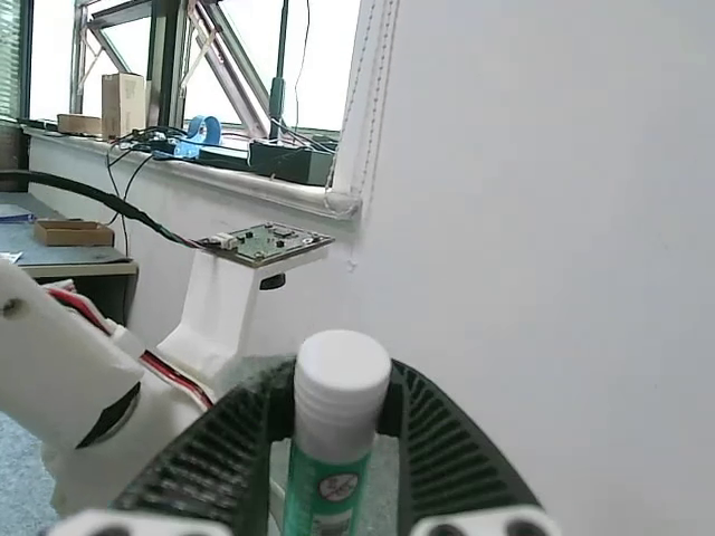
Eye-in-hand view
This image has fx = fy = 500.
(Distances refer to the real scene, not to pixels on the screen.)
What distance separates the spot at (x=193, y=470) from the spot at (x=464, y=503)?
45 mm

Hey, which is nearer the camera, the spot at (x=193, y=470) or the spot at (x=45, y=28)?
The spot at (x=193, y=470)

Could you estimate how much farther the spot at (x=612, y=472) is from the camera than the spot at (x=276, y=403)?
368 mm

